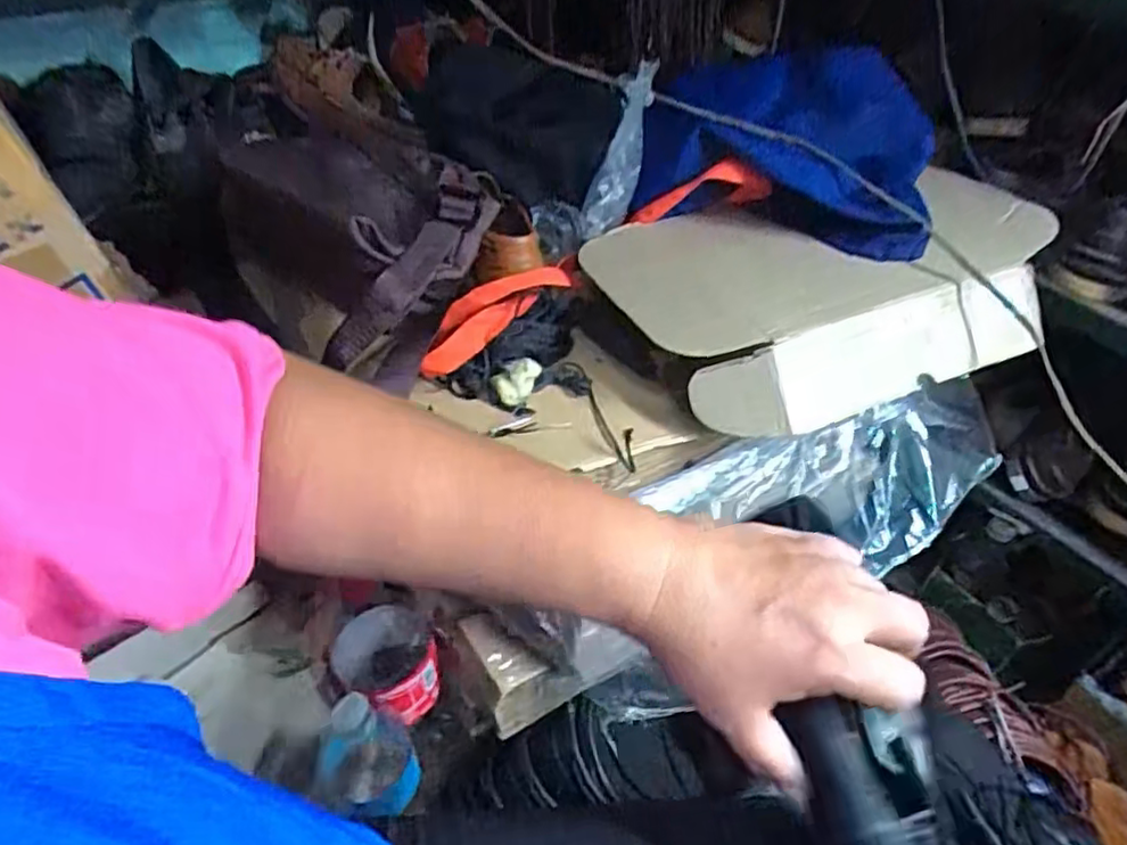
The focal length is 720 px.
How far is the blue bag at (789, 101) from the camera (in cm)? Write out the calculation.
Edges: (643, 152), (934, 152)
Real size ≈ 27.1 cm
Apparent size = 934 − 643 = 291 px
Depth = focal length × real size / apparent size = 720 × 27.1 / 291 = 67.1 cm
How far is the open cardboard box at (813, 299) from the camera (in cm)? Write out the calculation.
Edges: (613, 303), (1057, 218)
Real size ≈ 37.9 cm
Apparent size = √((1057 − 613)² + (303 − 218)²) = 452 px
Depth = focal length × real size / apparent size = 720 × 37.9 / 452 = 60.4 cm
